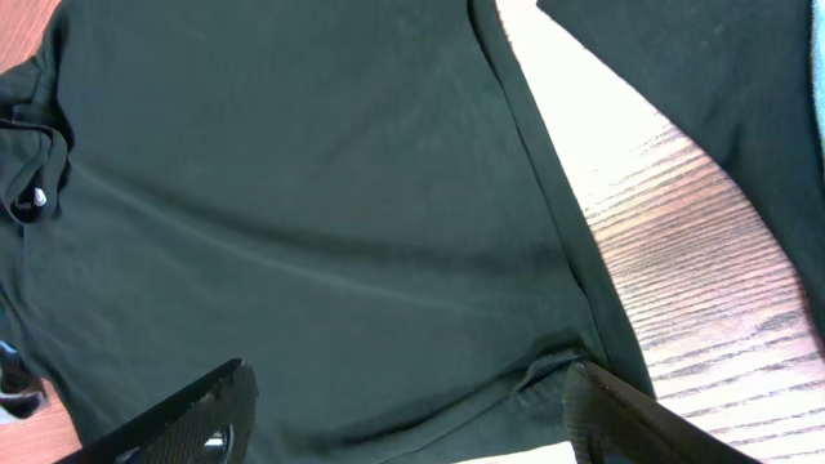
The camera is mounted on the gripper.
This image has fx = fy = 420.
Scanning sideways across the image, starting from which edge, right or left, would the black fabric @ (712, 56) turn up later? Left.
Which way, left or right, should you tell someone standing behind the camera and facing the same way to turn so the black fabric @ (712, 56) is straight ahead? Right.
